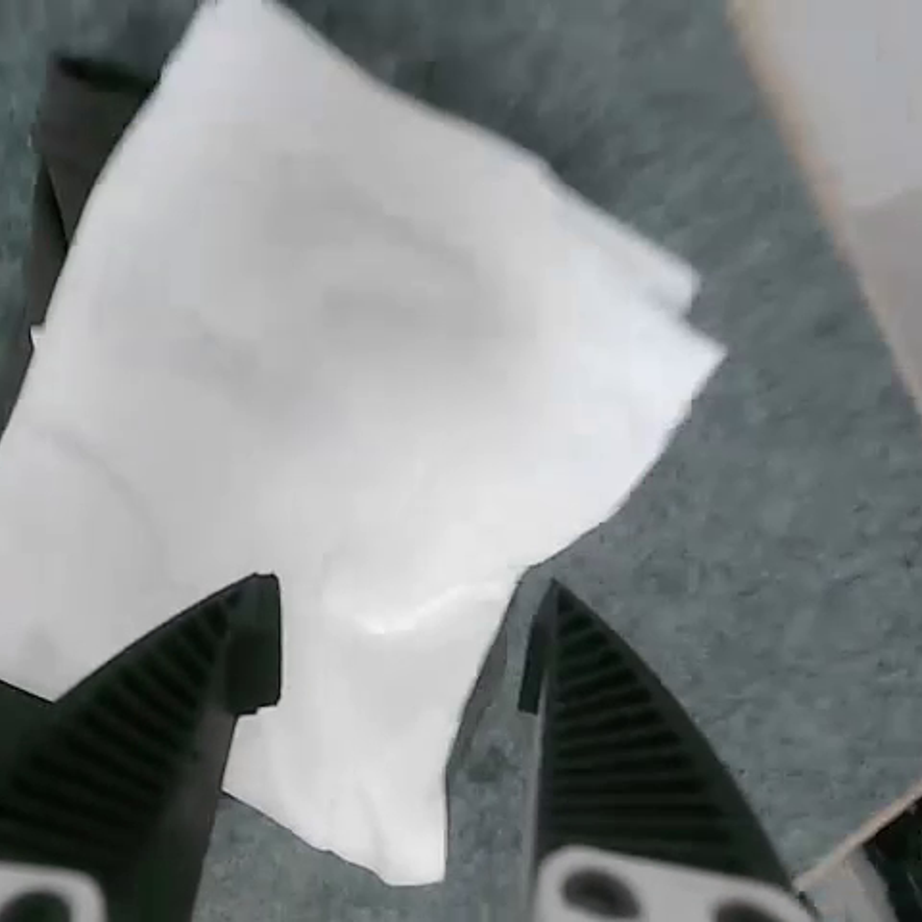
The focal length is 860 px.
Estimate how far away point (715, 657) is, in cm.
28.5
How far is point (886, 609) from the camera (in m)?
0.296
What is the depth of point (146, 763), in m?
0.094
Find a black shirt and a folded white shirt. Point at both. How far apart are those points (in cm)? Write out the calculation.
Black shirt: at (75, 133), depth ≈ 19.9 cm
Folded white shirt: at (325, 383), depth ≈ 20.2 cm
Difference across the image ≈ 8.1 cm
Depth difference = 20.2 - 19.9 = 0.3 cm
Total distance = √(difference across the image² + depth difference²) = √(8.1² + 0.3²) = 8.1 cm
